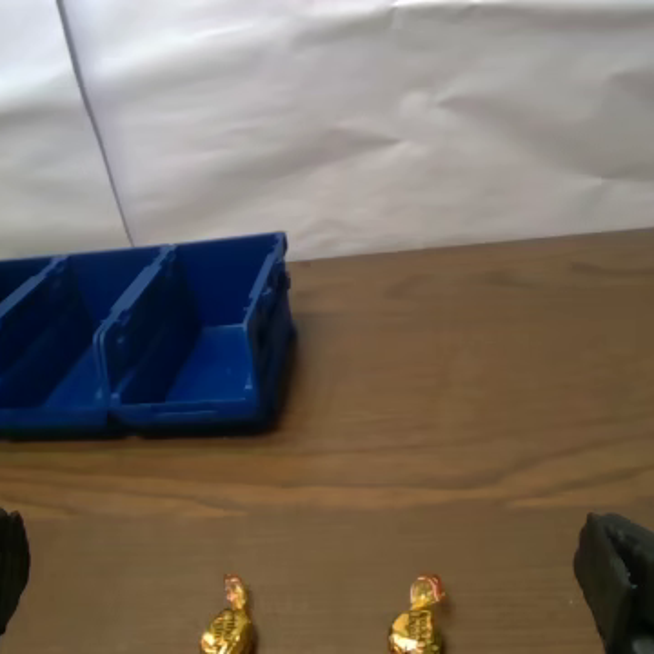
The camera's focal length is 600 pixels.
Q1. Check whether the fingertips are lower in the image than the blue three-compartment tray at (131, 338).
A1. yes

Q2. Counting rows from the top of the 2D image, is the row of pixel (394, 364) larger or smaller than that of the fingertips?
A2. smaller

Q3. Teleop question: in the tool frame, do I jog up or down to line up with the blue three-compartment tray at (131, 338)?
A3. down

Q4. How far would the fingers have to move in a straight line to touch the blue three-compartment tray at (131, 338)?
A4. 0.324 m

